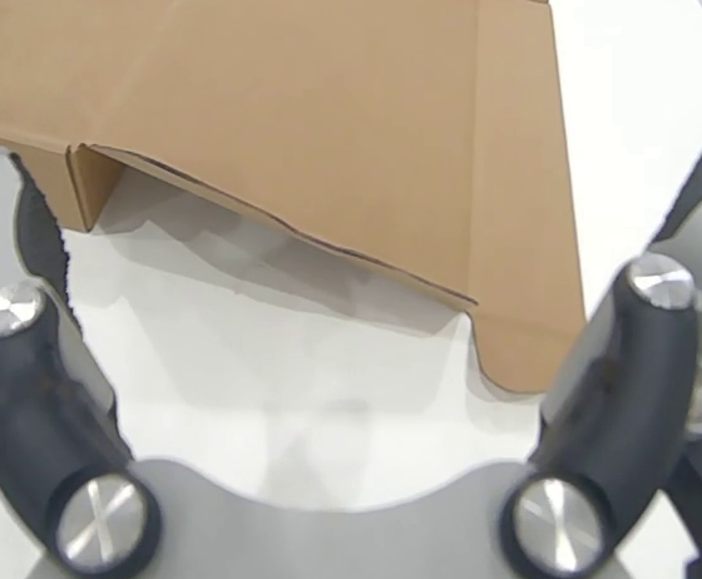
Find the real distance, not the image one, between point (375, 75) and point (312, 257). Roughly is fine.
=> approx. 12 centimeters
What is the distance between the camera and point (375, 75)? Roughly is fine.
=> approx. 36 centimeters
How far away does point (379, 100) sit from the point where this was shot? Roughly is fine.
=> approx. 35 centimeters
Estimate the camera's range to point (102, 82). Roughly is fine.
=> approx. 36 centimeters
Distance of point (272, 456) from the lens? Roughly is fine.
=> approx. 28 centimeters
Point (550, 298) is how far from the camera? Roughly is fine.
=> approx. 33 centimeters
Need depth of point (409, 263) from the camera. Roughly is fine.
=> approx. 30 centimeters
